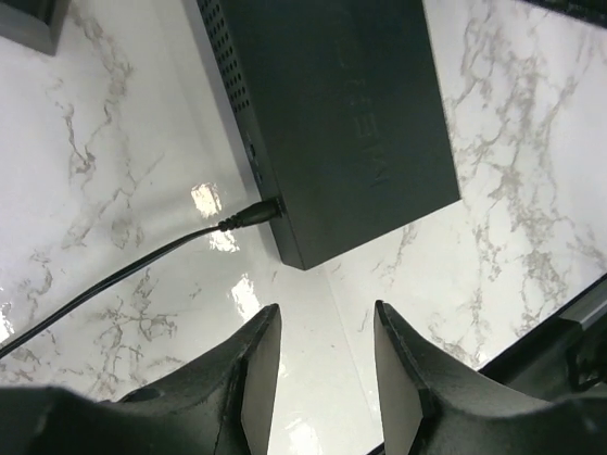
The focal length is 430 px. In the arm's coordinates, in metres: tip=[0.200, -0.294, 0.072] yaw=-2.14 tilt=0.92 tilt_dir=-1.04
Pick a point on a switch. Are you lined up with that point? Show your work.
Switch: at (341, 109)
Spot straight below the gripper: (259, 291)
Gap right in the picture ≈ 0.029 m
Gap up in the picture ≈ 0.081 m
Picture right, in the arm's axes = (cos(yaw), sin(yaw)) = (cos(-2.14), sin(-2.14)) = (-0.539, -0.842)
Picture up, in the arm's axes = (-sin(yaw), cos(yaw)) = (0.842, -0.539)
Move = gap right × picture right + gap up × picture up = 0.029 × (-0.539, -0.842) + 0.081 × (0.842, -0.539) = (0.053, -0.068) m
New position = tip + move = (0.200, -0.294) + (0.053, -0.068) = (0.253, -0.362) m
Distance to move = √(0.053² + (-0.068)²) = 0.086 m
Lined up (within 0.02 m)? 0.086 ≥ 0.02, so no
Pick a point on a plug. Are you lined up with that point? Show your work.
Plug: at (261, 212)
Spot straight below the gripper: (259, 291)
Gap right in the picture ≈ -0.006 m
Gap up in the picture ≈ 0.037 m
Picture right, in the arm's axes = (cos(yaw), sin(yaw)) = (cos(-2.14), sin(-2.14)) = (-0.539, -0.842)
Picture up, in the arm's axes = (-sin(yaw), cos(yaw)) = (0.842, -0.539)
Move = gap right × picture right + gap up × picture up = -0.006 × (-0.539, -0.842) + 0.037 × (0.842, -0.539) = (0.034, -0.015) m
New position = tip + move = (0.200, -0.294) + (0.034, -0.015) = (0.234, -0.309) m
Distance to move = √(0.034² + (-0.015)²) = 0.037 m
Lined up (within 0.02 m)? 0.037 ≥ 0.02, so no
